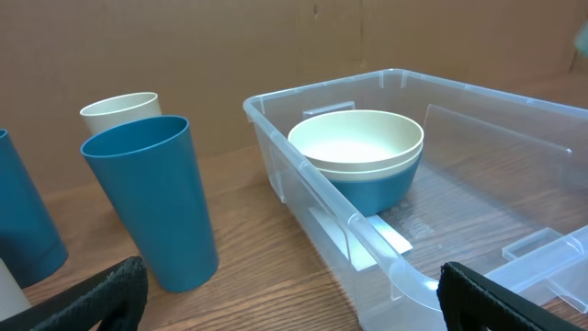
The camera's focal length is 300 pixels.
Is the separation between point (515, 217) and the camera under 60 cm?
yes
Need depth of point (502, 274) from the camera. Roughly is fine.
In this image, the depth of point (502, 274) is roughly 14 cm.
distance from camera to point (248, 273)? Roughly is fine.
The z-distance from the camera to point (248, 273) is 33 cm.
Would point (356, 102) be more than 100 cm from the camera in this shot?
no
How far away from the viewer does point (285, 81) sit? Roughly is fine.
Point (285, 81) has a depth from the camera of 60 cm.
